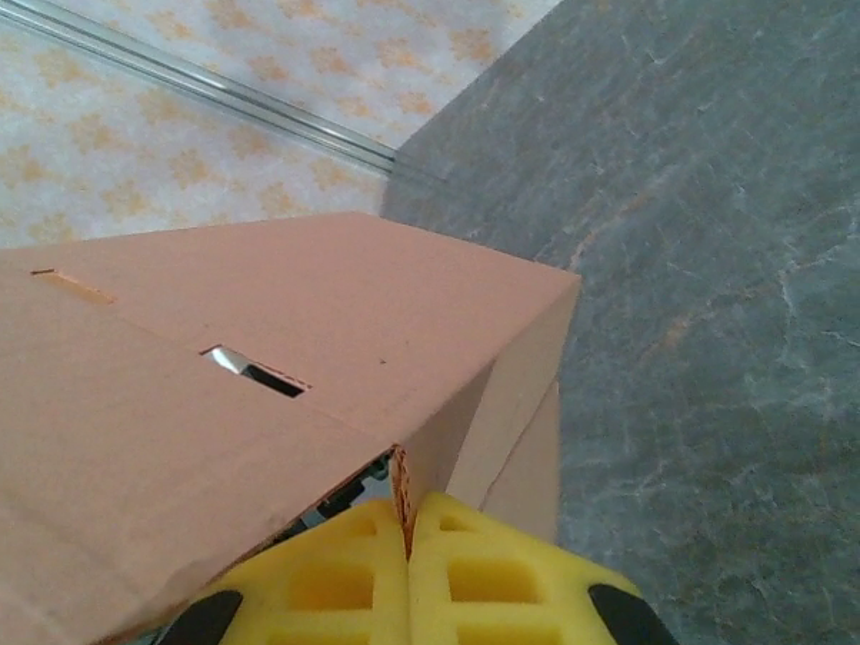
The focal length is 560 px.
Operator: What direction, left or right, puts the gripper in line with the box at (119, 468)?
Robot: left
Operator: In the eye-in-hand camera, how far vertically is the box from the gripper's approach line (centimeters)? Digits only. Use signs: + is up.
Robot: +2.8
